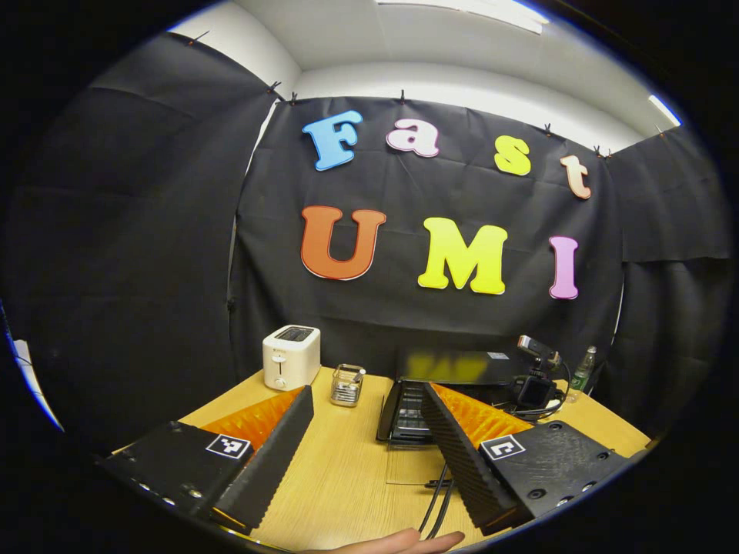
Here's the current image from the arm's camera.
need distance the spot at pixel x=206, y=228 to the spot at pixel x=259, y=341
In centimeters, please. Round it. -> It's about 51 cm.
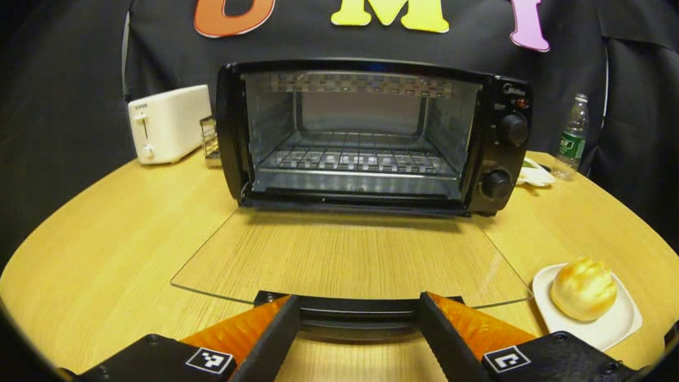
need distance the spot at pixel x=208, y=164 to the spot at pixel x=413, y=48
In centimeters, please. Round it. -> It's about 58 cm.
